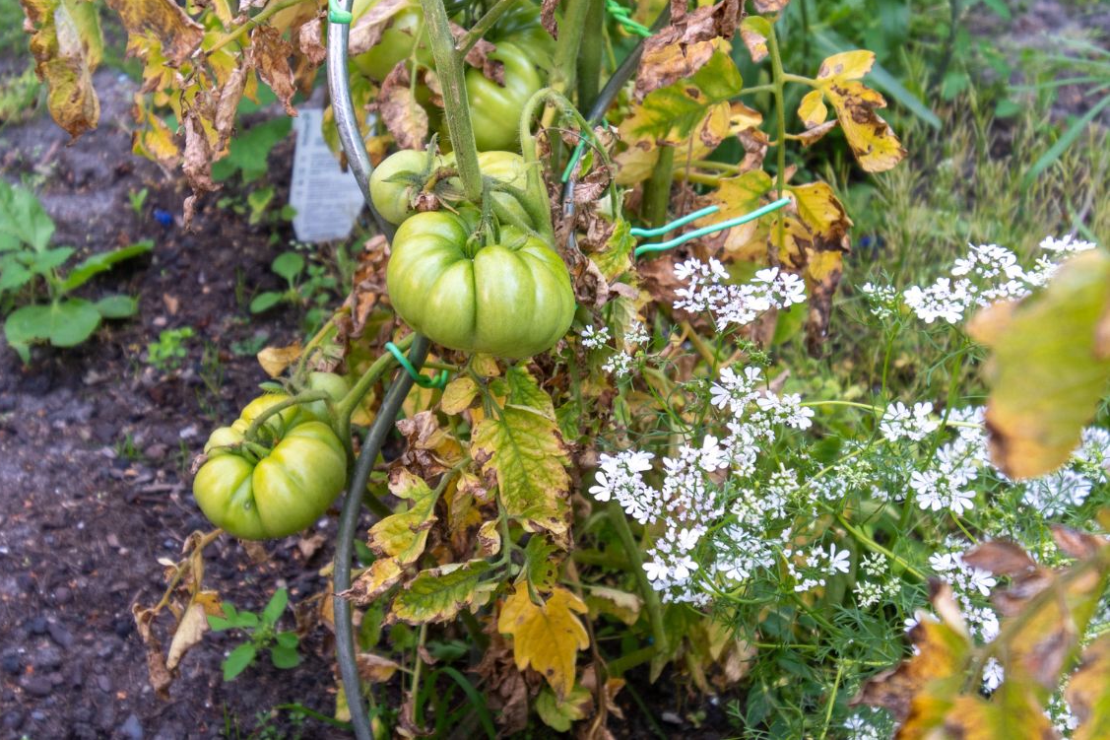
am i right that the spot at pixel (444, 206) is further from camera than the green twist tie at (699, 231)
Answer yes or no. No
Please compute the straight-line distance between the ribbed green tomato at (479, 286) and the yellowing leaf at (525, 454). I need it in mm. 112mm
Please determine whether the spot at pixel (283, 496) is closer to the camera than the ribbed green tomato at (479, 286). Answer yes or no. No
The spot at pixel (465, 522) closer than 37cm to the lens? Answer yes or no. No
